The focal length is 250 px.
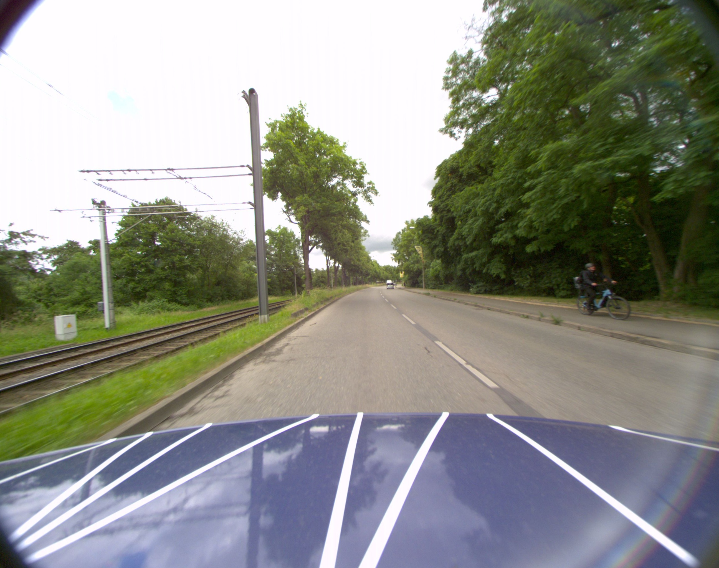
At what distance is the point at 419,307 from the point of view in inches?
680

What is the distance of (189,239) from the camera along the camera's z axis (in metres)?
24.1

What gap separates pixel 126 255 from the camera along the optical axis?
21.7 metres

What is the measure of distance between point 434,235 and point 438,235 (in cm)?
232

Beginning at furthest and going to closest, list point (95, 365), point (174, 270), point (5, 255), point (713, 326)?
1. point (174, 270)
2. point (5, 255)
3. point (95, 365)
4. point (713, 326)

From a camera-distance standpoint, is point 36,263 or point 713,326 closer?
point 713,326

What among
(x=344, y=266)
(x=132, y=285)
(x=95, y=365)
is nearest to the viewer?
(x=95, y=365)

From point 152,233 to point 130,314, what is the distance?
9353 mm

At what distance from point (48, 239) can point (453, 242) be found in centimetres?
2802

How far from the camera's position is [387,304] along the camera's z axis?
2027cm

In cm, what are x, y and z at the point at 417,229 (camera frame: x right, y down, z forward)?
(634, -637, 2811)

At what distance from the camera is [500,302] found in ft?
54.2

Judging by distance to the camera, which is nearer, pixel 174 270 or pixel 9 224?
pixel 9 224

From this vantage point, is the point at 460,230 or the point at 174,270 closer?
the point at 460,230

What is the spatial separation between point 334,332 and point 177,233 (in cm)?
2228

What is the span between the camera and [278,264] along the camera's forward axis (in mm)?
51468

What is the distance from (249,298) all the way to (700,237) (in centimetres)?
4291

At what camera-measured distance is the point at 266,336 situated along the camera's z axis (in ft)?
27.1

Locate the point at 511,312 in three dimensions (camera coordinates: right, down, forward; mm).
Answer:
(7182, 1231, 12032)

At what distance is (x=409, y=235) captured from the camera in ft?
179

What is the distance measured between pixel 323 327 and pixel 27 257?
16.4m

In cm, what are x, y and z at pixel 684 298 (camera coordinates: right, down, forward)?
(1053, 38, 822)

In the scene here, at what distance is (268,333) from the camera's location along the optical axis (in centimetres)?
832
